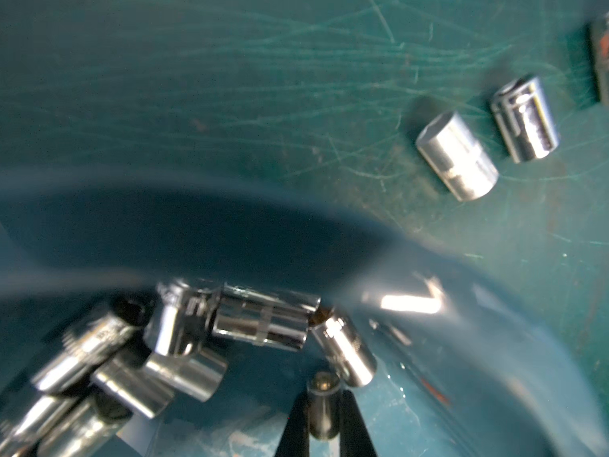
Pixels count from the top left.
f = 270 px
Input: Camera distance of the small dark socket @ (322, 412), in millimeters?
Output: Looks like 82 millimeters.
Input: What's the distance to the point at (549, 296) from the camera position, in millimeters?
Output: I'd estimate 99 millimeters.
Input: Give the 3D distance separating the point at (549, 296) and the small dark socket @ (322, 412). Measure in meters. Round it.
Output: About 0.10 meters apart.
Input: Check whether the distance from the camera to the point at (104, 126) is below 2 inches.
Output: no
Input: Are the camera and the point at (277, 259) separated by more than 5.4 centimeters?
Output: yes
